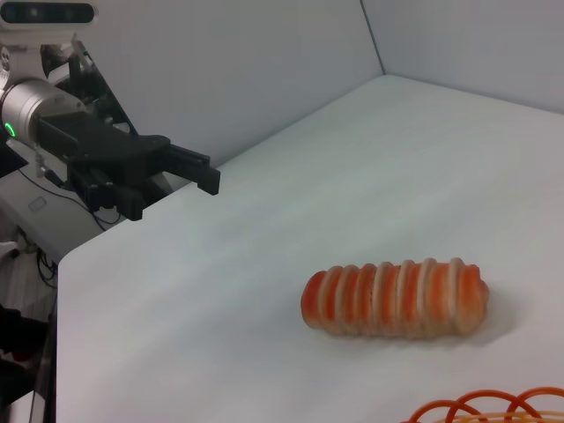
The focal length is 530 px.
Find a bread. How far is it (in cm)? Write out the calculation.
Position in the image: (394, 297)
Edges: (301, 299), (488, 299)
Size in pixels = 488 − 301 = 187 px
Actual size ≈ 14.5 cm
Depth = focal length × actual size / size in pixels = 530 × 14.5 / 187 = 41.1 cm
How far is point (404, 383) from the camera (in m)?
0.374
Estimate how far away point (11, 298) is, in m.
2.264
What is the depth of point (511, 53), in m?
0.604
